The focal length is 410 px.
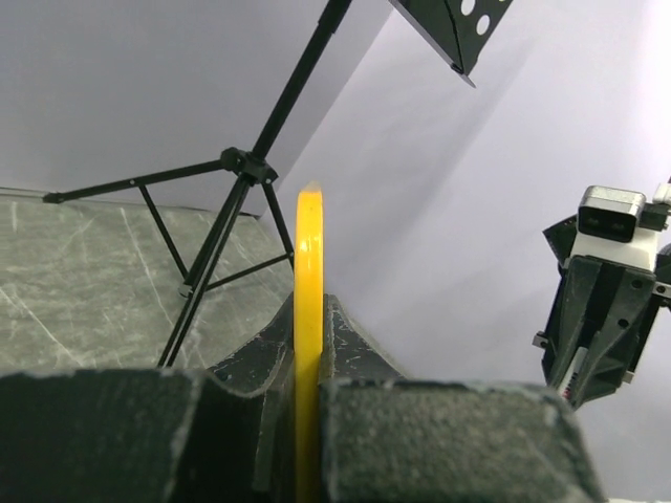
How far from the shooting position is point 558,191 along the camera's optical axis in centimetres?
68.7

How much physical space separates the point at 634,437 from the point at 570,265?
49.8 cm

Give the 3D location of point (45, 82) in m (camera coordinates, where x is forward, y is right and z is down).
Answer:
(0.498, -0.354, -0.211)

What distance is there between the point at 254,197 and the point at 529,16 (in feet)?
2.07

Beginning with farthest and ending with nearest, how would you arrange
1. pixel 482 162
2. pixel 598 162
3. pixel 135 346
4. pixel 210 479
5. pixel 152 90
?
pixel 482 162 > pixel 598 162 > pixel 152 90 > pixel 135 346 > pixel 210 479

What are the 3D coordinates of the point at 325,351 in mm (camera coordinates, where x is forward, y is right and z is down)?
(91, -2, 22)

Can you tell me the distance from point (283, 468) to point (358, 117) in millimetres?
850

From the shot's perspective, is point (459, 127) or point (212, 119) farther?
point (459, 127)

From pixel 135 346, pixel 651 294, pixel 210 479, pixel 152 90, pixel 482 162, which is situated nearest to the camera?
pixel 210 479

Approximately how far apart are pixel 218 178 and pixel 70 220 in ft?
0.99

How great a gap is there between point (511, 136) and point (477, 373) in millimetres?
431

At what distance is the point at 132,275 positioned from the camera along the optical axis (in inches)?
21.45

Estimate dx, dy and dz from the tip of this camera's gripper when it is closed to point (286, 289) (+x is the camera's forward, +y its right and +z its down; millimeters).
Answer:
(610, -81, 48)

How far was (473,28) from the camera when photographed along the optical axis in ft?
1.59

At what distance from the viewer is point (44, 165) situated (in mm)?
565

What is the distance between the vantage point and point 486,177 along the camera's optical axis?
0.74 m

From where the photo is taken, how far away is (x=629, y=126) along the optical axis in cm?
64.0

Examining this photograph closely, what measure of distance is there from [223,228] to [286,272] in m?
0.38

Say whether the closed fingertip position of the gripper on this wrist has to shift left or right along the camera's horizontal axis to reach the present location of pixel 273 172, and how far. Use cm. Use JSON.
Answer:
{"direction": "left", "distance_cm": 6.9}

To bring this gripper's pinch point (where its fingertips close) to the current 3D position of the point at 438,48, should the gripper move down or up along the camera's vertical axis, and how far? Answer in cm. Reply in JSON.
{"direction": "up", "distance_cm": 24.2}

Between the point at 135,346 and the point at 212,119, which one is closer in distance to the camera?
the point at 135,346

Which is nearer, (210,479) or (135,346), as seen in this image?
(210,479)

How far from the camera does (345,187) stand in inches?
34.29

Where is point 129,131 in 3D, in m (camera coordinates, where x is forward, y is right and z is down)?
(0.619, -0.311, -0.187)

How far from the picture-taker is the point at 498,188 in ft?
2.40

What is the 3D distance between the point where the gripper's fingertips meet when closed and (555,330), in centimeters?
28.7

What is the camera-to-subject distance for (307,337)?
9.1cm
